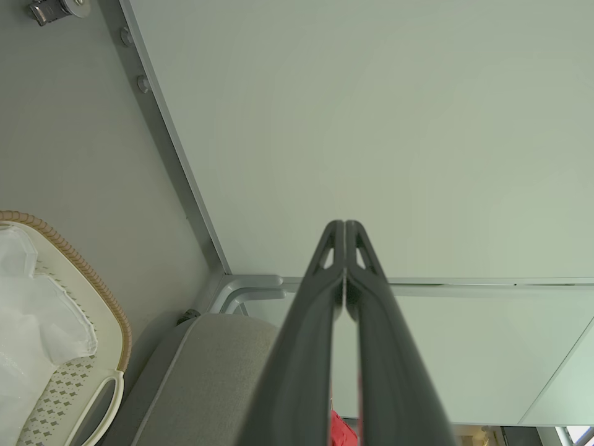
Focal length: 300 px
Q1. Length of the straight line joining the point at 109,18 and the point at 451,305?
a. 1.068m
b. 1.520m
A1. a.

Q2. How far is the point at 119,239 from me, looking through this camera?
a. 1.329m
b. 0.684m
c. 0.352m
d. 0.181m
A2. b.

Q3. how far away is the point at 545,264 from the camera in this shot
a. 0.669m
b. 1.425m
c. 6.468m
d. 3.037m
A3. a.

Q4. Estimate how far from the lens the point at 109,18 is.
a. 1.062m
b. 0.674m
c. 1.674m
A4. b.

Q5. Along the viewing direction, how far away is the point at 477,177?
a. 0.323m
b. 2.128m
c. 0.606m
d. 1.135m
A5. c.

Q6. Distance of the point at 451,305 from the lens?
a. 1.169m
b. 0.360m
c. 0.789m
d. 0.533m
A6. c.

